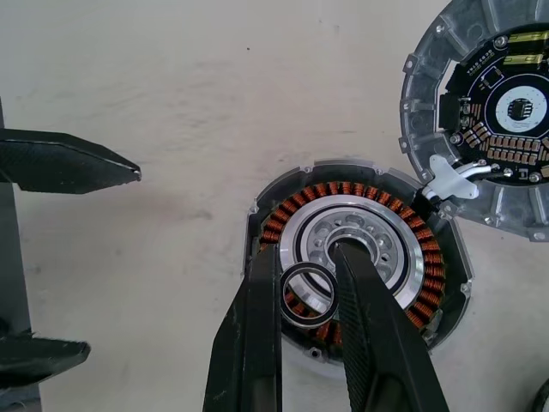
please estimate depth for the surface at (313, 201)
A. 15.7 cm B. 3.9 cm C. 7.8 cm
A
Estimate, in the real 3D scene, the distance from the surface at (170, 309) to the surface at (313, 201).
A. 8.2 cm B. 15.2 cm C. 52.4 cm D. 28.2 cm
A
What depth would a depth sensor at the camera report for the surface at (405, 329)?
A. 6.7 cm B. 3.9 cm
A
i need the depth for the surface at (170, 309)
A. 2.5 cm B. 4.6 cm C. 8.3 cm D. 15.1 cm
D
The surface at (420, 80): less than 30 cm from camera?
A. No B. Yes
B
depth of the surface at (518, 322)
A. 127.2 cm B. 30.3 cm C. 14.8 cm D. 62.1 cm
C
Tell me the distance from the viewpoint to the surface at (298, 303).
A. 13.0 cm B. 23.5 cm
A
Give the depth of the surface at (171, 283) relative to the camera.
A. 15.9 cm B. 8.7 cm C. 4.8 cm
A
